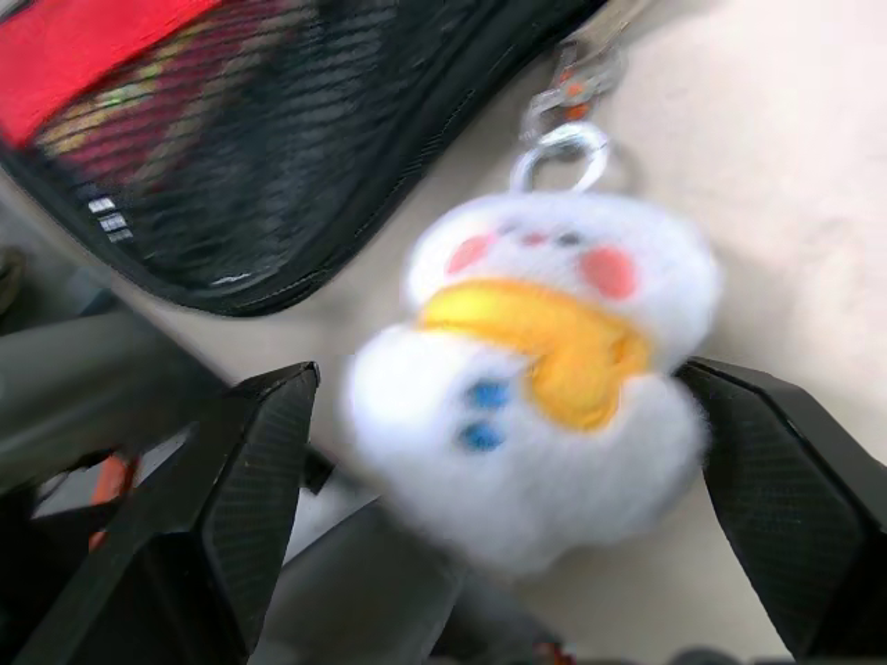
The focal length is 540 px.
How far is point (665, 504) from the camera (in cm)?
8.1
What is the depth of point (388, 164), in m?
0.11
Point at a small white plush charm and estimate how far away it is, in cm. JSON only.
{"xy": [535, 376], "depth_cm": 7.9}
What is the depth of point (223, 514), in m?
0.06
